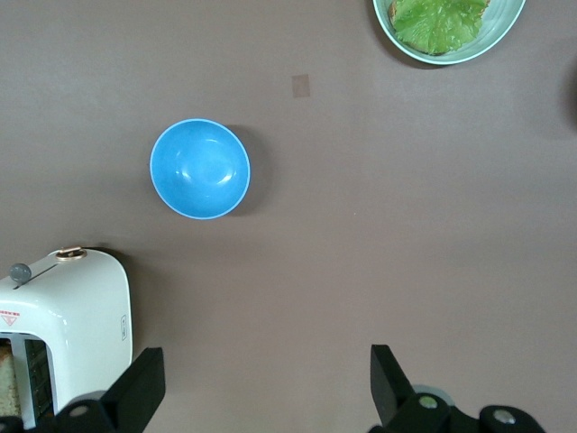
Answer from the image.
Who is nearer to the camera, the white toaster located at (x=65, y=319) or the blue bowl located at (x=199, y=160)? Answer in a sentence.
From the camera's viewpoint, the closer of the white toaster located at (x=65, y=319) and the blue bowl located at (x=199, y=160) is the white toaster.
